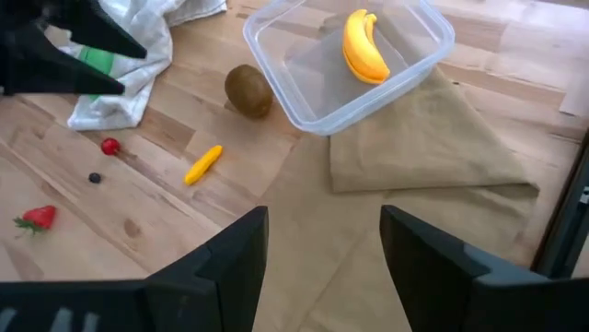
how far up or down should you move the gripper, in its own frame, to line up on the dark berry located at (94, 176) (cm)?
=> Down by 10.6cm
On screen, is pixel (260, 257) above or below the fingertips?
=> Below
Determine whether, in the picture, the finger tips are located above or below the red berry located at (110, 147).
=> Below
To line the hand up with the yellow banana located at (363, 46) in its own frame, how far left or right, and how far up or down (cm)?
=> Right by 5.9cm / up by 6.4cm
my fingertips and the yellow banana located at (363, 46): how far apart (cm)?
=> About 27.3cm
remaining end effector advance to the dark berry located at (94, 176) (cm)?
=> About 29.5cm
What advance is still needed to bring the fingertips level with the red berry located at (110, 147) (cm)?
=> About 31.0cm
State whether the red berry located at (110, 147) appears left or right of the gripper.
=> Left
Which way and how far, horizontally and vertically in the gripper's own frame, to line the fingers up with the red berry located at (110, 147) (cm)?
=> Left by 28.1cm / down by 6.7cm
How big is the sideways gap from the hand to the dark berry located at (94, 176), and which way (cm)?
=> Left by 30.5cm
